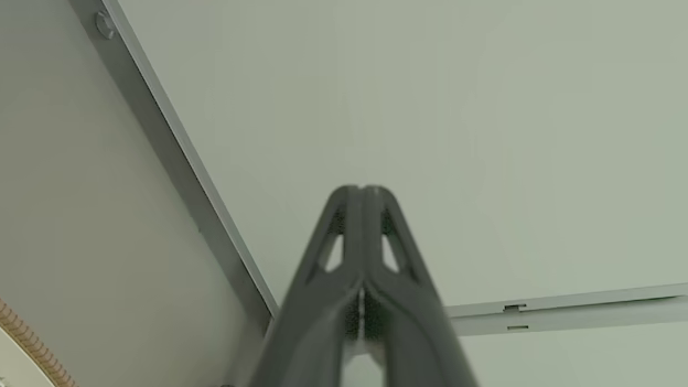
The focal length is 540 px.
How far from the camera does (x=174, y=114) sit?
74.2 cm

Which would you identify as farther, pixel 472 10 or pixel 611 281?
pixel 611 281

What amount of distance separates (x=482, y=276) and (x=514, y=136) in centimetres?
25.8

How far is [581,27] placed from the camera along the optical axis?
0.593 metres

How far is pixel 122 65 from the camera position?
2.557 ft

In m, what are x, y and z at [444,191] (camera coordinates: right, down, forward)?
(0.143, -0.004, 0.759)

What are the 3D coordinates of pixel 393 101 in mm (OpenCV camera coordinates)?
(64, -118, 685)

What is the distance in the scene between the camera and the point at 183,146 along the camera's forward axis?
0.772 m

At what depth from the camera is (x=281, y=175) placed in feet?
2.571

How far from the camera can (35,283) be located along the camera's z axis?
0.589 m

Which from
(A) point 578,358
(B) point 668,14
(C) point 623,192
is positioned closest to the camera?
(B) point 668,14

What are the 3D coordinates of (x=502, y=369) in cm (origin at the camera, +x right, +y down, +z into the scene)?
(28.9, 32.1, 98.5)

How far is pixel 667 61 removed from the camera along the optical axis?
0.602 meters

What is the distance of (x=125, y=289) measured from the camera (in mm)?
725

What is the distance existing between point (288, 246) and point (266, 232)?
0.140ft

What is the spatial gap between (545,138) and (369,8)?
279 millimetres

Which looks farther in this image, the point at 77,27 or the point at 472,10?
the point at 77,27

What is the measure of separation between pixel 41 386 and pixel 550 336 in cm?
77.1

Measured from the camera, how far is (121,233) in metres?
0.731

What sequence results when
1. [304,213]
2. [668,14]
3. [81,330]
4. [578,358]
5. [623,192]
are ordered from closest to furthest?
[668,14], [81,330], [623,192], [304,213], [578,358]

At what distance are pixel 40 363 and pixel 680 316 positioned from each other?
0.887 metres

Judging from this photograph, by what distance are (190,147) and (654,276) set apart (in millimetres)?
715

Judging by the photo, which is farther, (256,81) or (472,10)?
(256,81)
